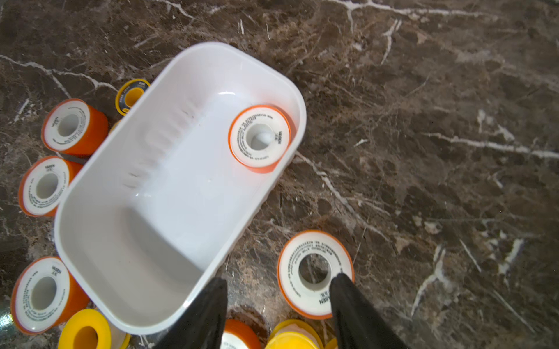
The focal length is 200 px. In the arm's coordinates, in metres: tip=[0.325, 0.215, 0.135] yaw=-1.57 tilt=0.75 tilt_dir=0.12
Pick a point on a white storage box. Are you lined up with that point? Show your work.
White storage box: at (160, 205)
Spot straight below the gripper: (290, 259)
Error right in the picture ≈ -0.161 m
Error up in the picture ≈ 0.051 m
Picture right, in the arm's axes = (cos(yaw), sin(yaw)) = (cos(-1.57), sin(-1.57)) = (0.001, -1.000)
Picture up, in the arm's axes = (-sin(yaw), cos(yaw)) = (1.000, 0.001)
Move = error right × picture right + error up × picture up = -0.161 × (0.001, -1.000) + 0.051 × (1.000, 0.001) = (0.051, 0.161) m
Target = tip + move = (0.325, 0.215) + (0.051, 0.161) = (0.376, 0.376) m
Distance to move = √(0.051² + 0.161²) = 0.169 m
Lined up (within 0.02 m)? 0.169 ≥ 0.02, so no
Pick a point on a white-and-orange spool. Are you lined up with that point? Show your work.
White-and-orange spool: at (74, 131)
Spot straight below the gripper: (290, 259)
Error right in the picture ≈ -0.284 m
Error up in the picture ≈ 0.140 m
Picture right, in the arm's axes = (cos(yaw), sin(yaw)) = (cos(-1.57), sin(-1.57)) = (0.001, -1.000)
Picture up, in the arm's axes = (-sin(yaw), cos(yaw)) = (1.000, 0.001)
Move = error right × picture right + error up × picture up = -0.284 × (0.001, -1.000) + 0.140 × (1.000, 0.001) = (0.140, 0.284) m
Target = tip + move = (0.325, 0.215) + (0.140, 0.284) = (0.465, 0.499) m
Distance to move = √(0.140² + 0.284²) = 0.317 m
Lined up (within 0.02 m)? 0.317 ≥ 0.02, so no
